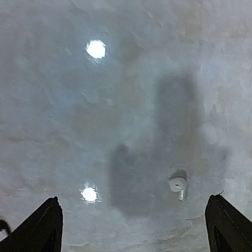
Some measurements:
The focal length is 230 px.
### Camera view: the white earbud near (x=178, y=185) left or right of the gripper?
right

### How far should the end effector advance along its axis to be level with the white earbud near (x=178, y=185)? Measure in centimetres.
10.3

